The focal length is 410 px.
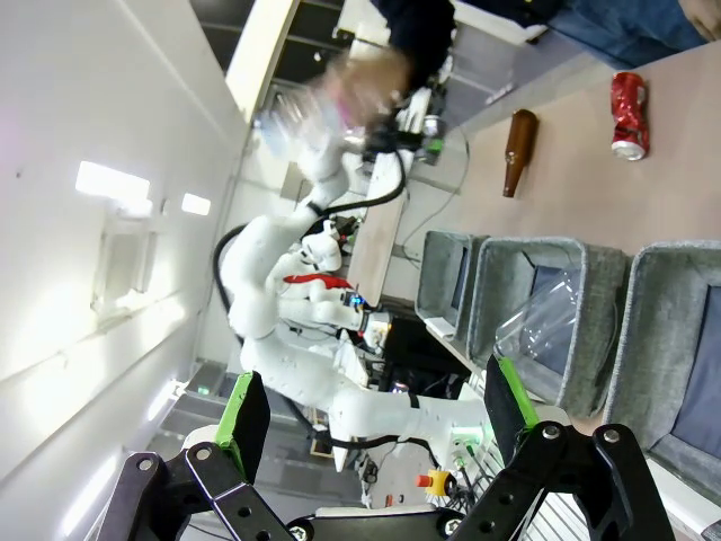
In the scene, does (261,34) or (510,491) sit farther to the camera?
(261,34)

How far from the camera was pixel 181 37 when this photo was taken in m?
2.55

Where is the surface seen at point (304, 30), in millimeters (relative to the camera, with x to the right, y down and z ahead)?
(-749, -3331, 4830)

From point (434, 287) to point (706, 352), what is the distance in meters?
0.75

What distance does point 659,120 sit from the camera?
1.423ft

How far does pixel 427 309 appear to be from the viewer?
1035mm

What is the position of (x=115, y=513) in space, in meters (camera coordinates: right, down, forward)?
(-0.058, 0.056, 0.074)

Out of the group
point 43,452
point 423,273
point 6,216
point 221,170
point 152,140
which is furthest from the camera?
point 221,170

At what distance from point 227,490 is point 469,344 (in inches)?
26.31

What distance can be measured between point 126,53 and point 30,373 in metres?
1.91

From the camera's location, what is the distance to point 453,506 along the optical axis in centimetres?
96.3

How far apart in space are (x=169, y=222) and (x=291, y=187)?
2.19m

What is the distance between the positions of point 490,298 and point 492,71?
3.09 metres

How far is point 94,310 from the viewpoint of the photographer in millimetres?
2348

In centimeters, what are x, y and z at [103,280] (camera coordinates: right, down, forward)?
(-173.3, 0.9, 240.7)

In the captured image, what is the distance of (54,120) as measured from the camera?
4.951 feet

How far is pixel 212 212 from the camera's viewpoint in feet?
15.48

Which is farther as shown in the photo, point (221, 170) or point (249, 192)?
point (249, 192)

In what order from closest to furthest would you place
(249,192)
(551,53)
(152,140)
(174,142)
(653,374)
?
(653,374)
(551,53)
(152,140)
(174,142)
(249,192)

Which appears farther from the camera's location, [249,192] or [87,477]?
[249,192]

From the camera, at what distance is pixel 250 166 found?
5.32m

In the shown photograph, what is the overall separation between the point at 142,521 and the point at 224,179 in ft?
17.24

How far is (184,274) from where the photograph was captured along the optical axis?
416.4 cm
